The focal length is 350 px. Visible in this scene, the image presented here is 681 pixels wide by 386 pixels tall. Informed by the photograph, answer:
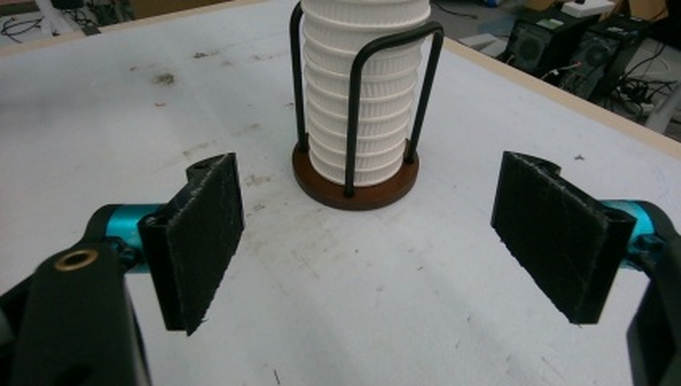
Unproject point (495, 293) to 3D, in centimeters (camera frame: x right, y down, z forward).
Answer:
(9.9, 6.5, 22.3)

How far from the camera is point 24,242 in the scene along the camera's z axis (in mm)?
242

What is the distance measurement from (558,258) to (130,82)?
45.0cm

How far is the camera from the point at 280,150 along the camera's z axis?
31.7cm

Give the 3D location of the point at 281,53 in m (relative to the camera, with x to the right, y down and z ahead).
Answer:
(-0.076, -0.180, 0.453)

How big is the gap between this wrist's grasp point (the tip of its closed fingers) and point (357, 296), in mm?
122

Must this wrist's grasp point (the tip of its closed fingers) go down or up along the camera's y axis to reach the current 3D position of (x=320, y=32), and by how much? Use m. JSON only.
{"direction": "up", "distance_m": 0.098}

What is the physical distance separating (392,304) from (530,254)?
0.137 metres

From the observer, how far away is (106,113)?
353 millimetres

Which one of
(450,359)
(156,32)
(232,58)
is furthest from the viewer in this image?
(156,32)

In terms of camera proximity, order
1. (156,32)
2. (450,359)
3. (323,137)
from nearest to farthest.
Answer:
(450,359) → (323,137) → (156,32)

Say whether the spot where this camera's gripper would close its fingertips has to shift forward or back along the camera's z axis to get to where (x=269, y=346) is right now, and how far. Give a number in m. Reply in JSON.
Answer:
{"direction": "forward", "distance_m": 0.084}

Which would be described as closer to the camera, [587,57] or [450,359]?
[450,359]

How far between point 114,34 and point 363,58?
470 mm

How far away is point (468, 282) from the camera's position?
0.749 ft

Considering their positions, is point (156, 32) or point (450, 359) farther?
point (156, 32)

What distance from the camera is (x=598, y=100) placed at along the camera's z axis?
1.563 metres

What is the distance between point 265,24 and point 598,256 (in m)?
0.546

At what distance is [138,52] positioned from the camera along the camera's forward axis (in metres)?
0.448

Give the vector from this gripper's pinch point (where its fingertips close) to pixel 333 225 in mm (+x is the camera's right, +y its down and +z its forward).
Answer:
(-14, 18, 145)

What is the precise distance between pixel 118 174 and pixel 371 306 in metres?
0.235

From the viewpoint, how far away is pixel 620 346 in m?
0.201

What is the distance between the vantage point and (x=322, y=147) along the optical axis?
25.5cm

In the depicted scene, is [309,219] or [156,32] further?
[156,32]

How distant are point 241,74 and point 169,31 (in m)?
0.177

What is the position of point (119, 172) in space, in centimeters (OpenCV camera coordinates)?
(-18.6, -1.6, 29.2)

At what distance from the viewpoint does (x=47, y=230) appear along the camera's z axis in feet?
0.817
